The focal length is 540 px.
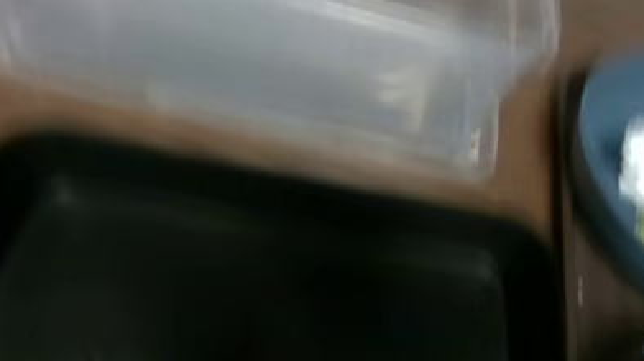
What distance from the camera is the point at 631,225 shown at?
0.859ft

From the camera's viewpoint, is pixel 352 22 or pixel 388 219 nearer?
pixel 388 219

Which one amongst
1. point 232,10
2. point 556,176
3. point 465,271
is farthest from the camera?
point 232,10

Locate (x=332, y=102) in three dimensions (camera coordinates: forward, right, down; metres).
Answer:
(0.333, 0.007, -0.048)

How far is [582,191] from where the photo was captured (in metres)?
0.293

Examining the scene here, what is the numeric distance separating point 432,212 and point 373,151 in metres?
0.065

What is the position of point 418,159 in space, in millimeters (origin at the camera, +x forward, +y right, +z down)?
(324, 59, -13)

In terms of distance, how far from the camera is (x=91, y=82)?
1.063 ft

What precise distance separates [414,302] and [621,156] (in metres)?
0.183

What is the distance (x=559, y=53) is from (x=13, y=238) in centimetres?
38.1

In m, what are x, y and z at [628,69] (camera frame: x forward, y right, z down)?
(0.333, 0.201, -0.073)

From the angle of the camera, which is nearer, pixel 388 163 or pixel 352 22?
pixel 388 163

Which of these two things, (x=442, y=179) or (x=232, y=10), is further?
(x=232, y=10)

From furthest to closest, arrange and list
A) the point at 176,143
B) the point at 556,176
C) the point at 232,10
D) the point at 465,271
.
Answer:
the point at 232,10 → the point at 556,176 → the point at 176,143 → the point at 465,271

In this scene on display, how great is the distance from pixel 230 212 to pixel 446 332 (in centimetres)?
12.7

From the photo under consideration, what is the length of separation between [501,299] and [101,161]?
218mm

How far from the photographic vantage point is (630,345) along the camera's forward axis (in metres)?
0.271

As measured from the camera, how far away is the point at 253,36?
36.1 cm

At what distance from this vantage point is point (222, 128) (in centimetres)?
32.0

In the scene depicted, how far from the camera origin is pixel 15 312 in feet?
0.801

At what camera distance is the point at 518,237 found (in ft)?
0.869

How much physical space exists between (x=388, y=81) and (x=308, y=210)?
0.118 metres

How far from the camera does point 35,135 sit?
264 millimetres
